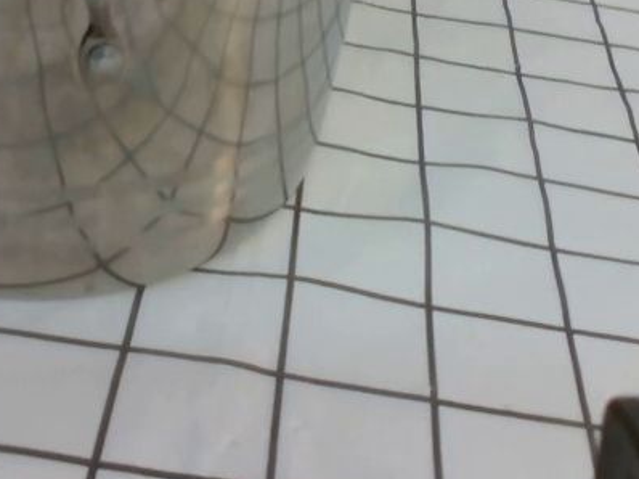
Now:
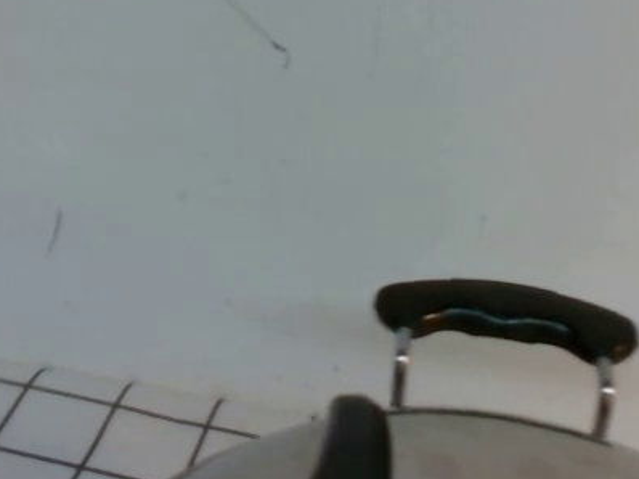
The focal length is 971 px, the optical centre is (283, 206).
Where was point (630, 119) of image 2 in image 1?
out of view
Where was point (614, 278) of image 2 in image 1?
out of view
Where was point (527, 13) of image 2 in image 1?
out of view
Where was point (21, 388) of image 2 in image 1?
out of view
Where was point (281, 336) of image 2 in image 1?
out of view
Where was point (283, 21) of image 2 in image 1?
out of view
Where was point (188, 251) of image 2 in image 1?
out of view
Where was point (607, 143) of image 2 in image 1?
out of view
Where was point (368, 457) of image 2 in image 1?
on the gripper
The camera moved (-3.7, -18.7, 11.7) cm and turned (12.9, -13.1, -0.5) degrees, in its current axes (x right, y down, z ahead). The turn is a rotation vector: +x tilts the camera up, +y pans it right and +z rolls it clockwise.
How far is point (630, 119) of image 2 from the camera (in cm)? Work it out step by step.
Same point in image 1: out of view, so can't triangulate
Depth by eye ≈ 37.9 cm
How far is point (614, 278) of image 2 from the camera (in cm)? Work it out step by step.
Same point in image 1: out of view, so can't triangulate
Depth by eye ≈ 41.7 cm
